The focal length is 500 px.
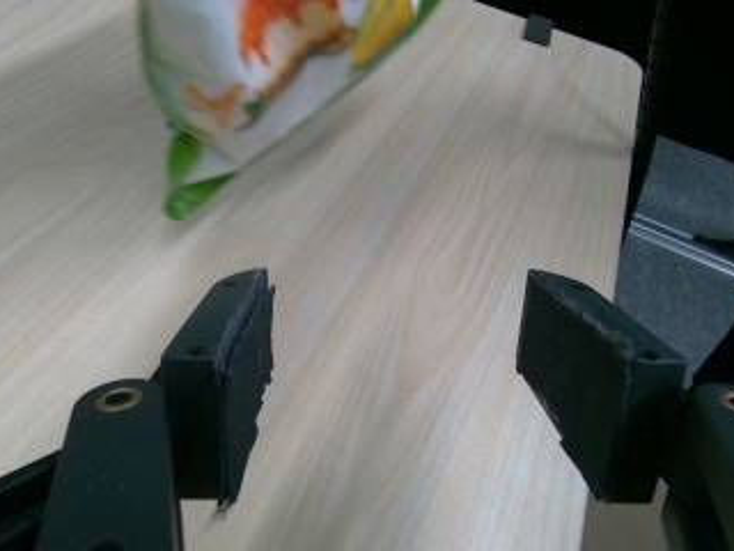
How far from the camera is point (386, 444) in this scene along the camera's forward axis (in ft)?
0.546

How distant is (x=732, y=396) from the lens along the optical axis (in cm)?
6.8

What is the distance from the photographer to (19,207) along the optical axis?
20.1cm

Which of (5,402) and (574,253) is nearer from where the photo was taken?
(5,402)

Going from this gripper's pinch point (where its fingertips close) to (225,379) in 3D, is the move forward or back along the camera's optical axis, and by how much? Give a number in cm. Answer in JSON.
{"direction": "back", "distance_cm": 4.2}

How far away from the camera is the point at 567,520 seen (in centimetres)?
16.1

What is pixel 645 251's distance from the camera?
1.183 m

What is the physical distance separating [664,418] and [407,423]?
108 mm

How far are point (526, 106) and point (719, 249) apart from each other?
116.7cm

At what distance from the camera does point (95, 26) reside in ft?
0.963

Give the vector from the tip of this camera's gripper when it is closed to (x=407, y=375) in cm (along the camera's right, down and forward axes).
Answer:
(0.8, 2.9, 7.0)

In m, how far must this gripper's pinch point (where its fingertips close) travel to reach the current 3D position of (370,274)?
0.097

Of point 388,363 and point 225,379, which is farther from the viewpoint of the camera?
point 388,363

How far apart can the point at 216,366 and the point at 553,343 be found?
0.060 meters

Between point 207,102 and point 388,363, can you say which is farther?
point 388,363

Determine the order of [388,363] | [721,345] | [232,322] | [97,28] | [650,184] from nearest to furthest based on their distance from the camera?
[232,322], [388,363], [97,28], [721,345], [650,184]

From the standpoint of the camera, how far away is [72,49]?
275 mm

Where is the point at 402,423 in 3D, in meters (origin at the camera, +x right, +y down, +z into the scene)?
(0.012, 0.051, 0.172)

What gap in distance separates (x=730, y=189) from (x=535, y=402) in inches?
61.70

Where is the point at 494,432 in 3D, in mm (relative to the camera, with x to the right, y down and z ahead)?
(44, 55, 175)

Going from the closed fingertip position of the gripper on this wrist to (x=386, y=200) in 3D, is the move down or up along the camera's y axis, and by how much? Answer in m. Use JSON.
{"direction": "up", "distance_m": 0.043}

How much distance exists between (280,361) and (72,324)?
75 mm

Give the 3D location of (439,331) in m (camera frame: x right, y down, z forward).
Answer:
(0.028, 0.022, 0.198)

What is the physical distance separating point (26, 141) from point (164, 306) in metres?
0.117

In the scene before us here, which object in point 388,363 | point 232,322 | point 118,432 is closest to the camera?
point 118,432

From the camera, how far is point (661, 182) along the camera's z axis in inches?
53.60

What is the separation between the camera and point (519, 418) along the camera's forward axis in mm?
180
